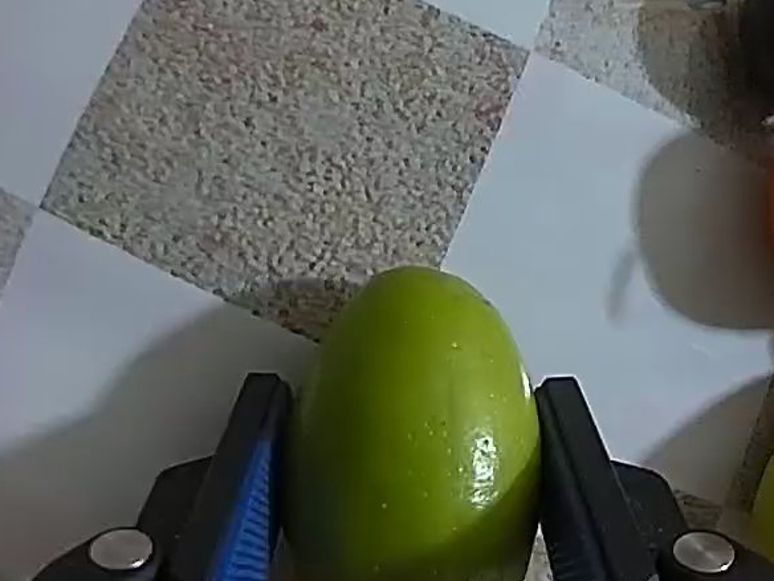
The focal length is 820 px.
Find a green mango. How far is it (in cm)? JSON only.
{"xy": [415, 463], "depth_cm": 9.4}
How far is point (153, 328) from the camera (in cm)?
12.8
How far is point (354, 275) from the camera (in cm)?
13.3
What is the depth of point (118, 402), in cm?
12.6
